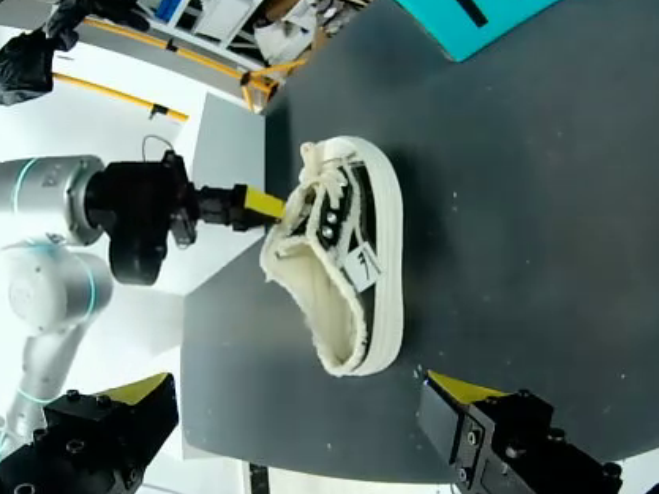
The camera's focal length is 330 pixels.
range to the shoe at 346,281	0.280 m.
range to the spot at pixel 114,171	0.264 m.
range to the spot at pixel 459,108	0.307 m.
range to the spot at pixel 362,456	0.288 m.
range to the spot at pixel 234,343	0.534 m.
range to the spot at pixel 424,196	0.320 m.
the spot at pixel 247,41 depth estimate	2.308 m.
